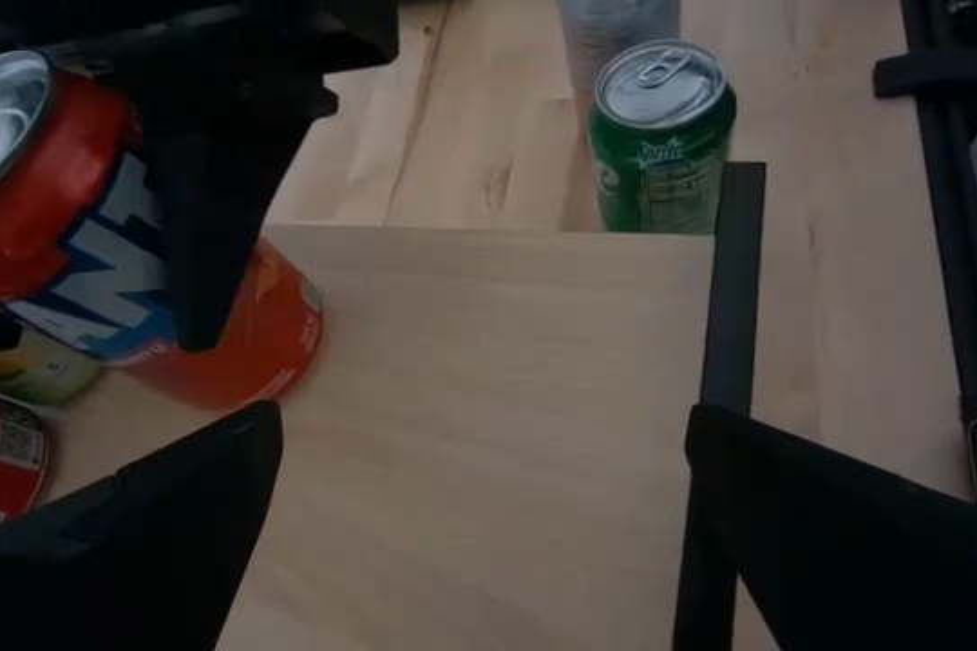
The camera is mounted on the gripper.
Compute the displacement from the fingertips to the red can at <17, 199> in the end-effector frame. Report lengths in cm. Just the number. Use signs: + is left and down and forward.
(10.4, -3.8, 3.5)

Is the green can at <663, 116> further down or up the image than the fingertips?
up

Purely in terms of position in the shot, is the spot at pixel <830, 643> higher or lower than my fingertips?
lower

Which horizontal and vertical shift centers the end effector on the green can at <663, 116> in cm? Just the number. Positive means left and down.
(-8.6, -5.6)

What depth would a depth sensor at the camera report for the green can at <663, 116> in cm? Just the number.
24.7

